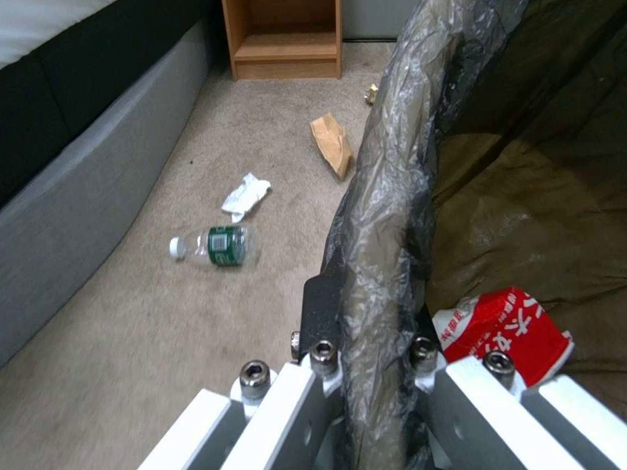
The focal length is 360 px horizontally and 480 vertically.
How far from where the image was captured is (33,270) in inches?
23.71

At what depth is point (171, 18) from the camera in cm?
94.7

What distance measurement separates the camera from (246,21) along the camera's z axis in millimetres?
1322

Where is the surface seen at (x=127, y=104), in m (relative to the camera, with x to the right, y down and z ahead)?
(-0.398, -0.209, 0.789)

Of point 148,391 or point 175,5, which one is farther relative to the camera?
point 175,5

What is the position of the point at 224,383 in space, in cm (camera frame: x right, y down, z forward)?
(-13.7, 17.2, 56.2)

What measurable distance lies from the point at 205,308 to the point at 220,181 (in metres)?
0.308

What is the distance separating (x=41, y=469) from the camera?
49.7 cm

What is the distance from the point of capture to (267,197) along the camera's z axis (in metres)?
0.840

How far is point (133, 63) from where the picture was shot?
820 mm

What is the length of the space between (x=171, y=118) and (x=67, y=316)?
435mm

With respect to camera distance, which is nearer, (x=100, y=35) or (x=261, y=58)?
(x=100, y=35)

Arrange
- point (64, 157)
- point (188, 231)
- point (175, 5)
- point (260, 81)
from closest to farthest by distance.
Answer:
point (64, 157) < point (188, 231) < point (175, 5) < point (260, 81)

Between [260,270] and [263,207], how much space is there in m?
0.154

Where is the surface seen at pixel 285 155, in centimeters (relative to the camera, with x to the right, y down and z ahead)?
(-7.2, -15.3, 93.8)

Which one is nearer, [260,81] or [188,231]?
[188,231]

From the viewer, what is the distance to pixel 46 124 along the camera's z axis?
2.041 ft

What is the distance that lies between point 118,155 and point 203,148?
264mm

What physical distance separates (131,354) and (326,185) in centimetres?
47.2

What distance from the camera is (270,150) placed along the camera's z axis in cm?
95.8

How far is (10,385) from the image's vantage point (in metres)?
0.580

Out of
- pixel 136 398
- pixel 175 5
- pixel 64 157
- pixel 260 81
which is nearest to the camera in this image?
pixel 136 398

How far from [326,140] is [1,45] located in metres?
0.620
